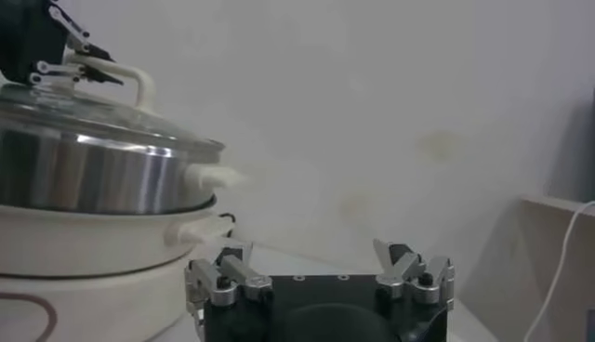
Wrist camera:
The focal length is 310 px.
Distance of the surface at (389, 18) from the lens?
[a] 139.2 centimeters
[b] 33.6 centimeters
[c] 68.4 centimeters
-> [c]
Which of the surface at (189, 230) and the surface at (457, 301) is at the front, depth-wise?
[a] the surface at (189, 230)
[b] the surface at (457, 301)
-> [a]
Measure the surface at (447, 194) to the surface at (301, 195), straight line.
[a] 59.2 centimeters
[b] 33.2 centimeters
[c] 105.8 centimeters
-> [b]
